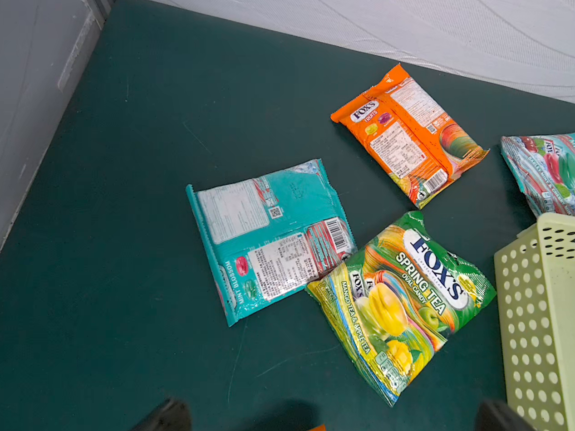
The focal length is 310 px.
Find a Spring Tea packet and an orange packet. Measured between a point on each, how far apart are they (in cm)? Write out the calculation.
Spring Tea packet: pixel (403, 292), depth ≈ 31.7 cm
Orange packet: pixel (421, 147), depth ≈ 38.2 cm
Difference in the image plane ≈ 16.5 cm
Depth difference = 38.2 − 31.7 = 6.5 cm
Total distance = √(difference in the image plane² + depth difference²) = √(16.5² + 6.5²) = 17.7 cm
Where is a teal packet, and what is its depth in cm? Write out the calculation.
Position in the image: (272, 221)
Edges: (207, 256), (344, 212)
Span in the image = √((344 − 207)² + (256 − 212)²) = 144 px
True span ≈ 14.8 cm
Depth = focal length × true span / span in the image = 310 × 14.8 / 144 = 31.9 cm
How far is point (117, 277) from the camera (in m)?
0.292
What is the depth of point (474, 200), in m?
0.393
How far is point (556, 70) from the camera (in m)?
0.456
